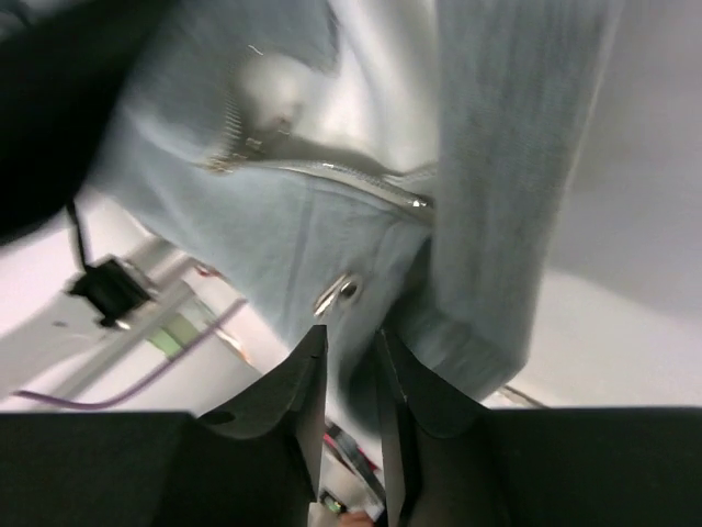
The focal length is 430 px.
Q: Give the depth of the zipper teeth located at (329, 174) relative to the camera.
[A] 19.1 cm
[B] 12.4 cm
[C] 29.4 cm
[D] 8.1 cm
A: [A]
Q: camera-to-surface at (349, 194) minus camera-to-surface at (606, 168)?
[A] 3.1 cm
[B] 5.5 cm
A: [B]
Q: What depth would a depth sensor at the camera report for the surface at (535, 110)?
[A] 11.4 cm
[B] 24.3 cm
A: [A]
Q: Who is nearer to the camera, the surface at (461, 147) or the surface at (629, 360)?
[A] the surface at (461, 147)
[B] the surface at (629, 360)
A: [A]
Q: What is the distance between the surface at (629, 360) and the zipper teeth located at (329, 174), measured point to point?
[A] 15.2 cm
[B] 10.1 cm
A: [A]
